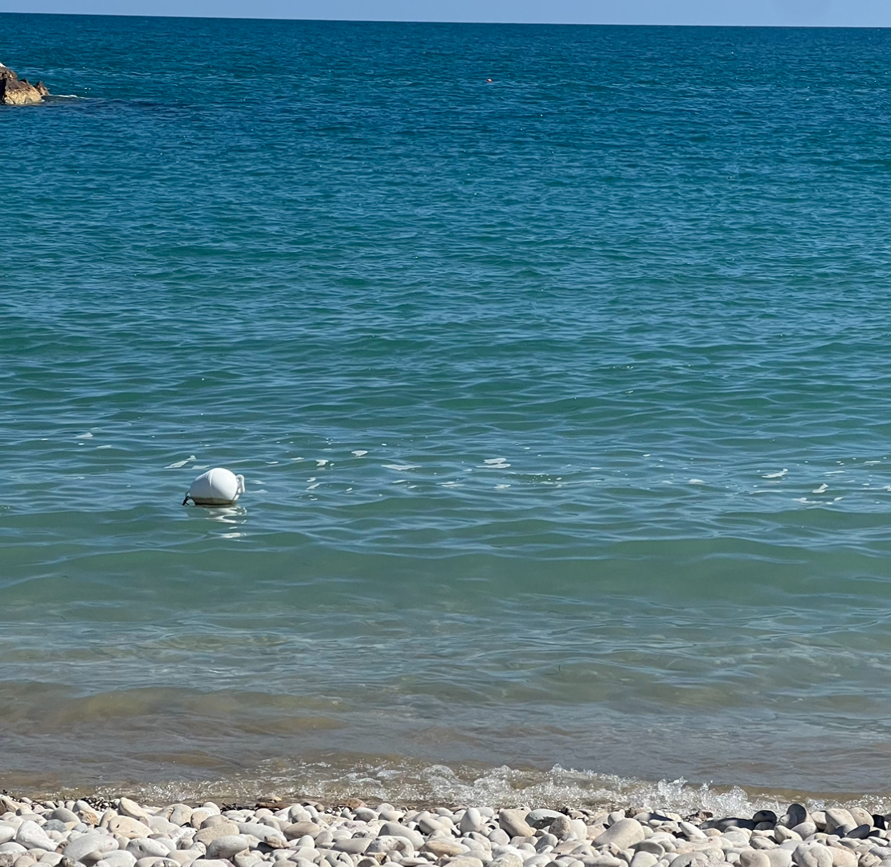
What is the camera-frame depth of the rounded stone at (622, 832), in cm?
1070.3
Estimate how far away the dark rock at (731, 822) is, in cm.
1131.2
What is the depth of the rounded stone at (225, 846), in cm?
1022.7
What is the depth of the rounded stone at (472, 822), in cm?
1103.9
